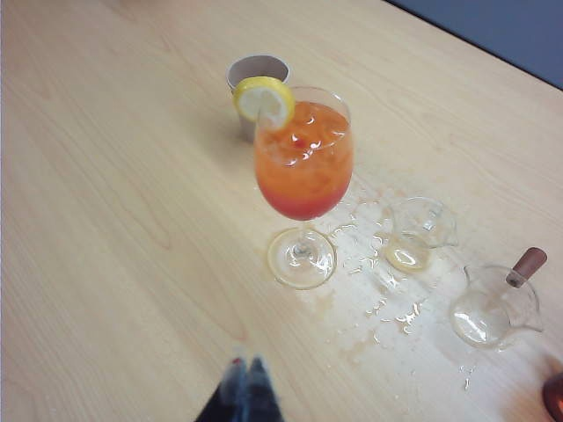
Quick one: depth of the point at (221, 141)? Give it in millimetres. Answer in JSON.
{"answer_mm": 539}
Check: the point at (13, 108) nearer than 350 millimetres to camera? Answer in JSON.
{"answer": false}
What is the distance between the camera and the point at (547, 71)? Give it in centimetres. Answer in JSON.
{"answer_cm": 59.8}
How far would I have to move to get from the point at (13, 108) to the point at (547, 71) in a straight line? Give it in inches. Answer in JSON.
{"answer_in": 31.1}
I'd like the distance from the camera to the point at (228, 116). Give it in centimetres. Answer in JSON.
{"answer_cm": 56.7}
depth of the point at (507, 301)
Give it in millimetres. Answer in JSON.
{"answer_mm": 404}
